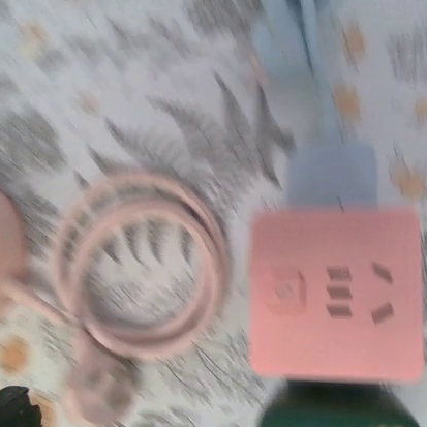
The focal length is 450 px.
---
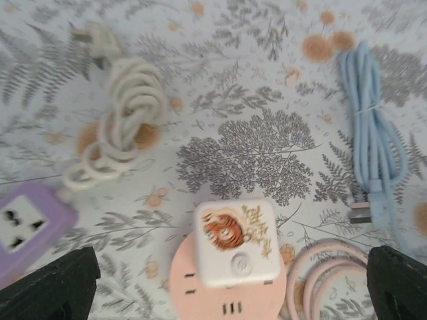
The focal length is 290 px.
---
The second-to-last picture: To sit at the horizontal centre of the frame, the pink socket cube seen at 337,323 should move left.
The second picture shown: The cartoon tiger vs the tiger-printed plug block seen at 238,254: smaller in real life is the cartoon tiger.
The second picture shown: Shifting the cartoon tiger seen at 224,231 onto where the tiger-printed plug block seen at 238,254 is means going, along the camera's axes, 0.9cm right, 1.5cm down and 0.3cm back.
